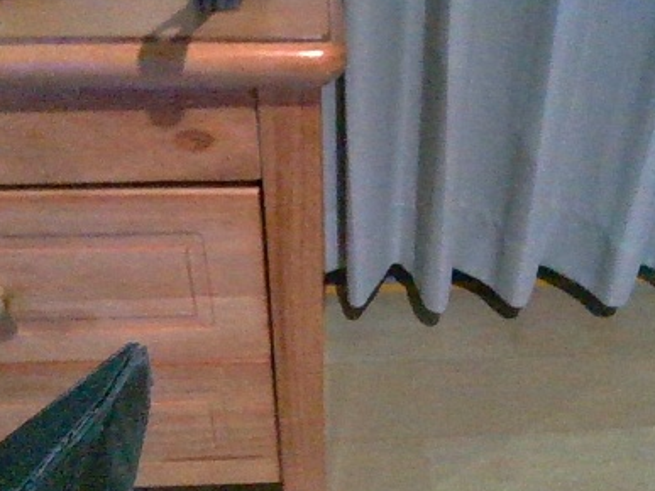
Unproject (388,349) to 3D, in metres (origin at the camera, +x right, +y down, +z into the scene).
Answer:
(0.094, 0.158, 1.030)

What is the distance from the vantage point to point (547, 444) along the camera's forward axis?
847 millimetres

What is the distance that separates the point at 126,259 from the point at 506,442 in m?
0.577

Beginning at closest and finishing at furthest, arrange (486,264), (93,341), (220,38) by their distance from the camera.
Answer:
(220,38)
(93,341)
(486,264)

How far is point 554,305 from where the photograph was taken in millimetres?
1120

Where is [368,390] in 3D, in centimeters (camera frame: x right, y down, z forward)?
(5.8, 20.2, 95.0)

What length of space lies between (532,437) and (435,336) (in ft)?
0.793

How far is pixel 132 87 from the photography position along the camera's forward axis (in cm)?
40.3

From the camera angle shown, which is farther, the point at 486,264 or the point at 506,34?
the point at 486,264

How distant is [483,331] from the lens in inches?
42.08

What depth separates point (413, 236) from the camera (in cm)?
96.0

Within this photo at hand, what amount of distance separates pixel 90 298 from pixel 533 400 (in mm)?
656

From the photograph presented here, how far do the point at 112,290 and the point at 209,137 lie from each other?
13.9 cm

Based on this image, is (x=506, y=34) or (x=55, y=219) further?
(x=506, y=34)

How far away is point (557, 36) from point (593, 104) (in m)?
0.129

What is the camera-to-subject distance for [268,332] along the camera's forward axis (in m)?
0.519

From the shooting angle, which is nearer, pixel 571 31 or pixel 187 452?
pixel 187 452

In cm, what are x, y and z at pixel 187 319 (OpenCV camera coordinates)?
(-10.3, 5.4, 50.7)

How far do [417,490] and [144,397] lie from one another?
73.9 centimetres

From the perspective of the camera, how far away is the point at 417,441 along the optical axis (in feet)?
2.816

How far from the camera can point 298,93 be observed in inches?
16.11

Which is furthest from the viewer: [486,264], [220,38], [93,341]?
[486,264]

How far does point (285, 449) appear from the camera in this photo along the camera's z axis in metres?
0.583
